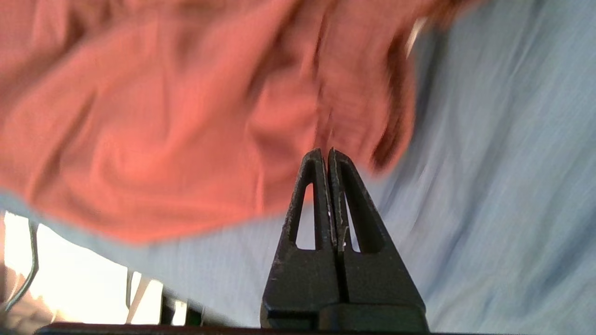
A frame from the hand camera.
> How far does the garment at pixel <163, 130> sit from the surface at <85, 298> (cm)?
119.9 cm
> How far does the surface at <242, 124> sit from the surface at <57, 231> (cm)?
26.1 cm
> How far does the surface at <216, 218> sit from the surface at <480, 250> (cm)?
20.1 cm
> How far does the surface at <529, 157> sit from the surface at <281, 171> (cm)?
16.1 cm
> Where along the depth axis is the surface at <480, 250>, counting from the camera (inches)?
8.1 in
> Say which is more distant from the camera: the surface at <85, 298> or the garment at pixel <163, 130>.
The surface at <85, 298>
